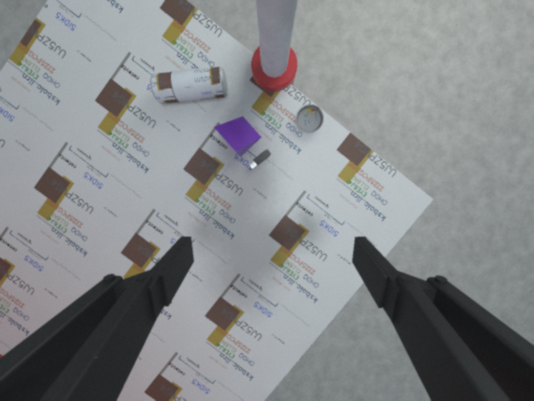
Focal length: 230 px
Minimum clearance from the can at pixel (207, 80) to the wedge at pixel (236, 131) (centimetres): 4.5
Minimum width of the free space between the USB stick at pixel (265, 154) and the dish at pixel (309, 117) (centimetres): 7.5
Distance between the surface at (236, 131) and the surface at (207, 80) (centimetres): 10.2
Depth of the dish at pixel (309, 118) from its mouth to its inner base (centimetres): 0.9
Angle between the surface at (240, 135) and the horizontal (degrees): 52
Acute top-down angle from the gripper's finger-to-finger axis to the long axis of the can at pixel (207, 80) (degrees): 5
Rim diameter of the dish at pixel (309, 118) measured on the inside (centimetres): 5.1
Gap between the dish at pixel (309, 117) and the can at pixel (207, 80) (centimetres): 14.1
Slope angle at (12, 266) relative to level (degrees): 0
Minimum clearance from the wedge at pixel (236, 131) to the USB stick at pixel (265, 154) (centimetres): 2.2
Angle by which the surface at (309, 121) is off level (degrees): 0
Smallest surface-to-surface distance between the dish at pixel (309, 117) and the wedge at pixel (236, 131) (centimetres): 7.5
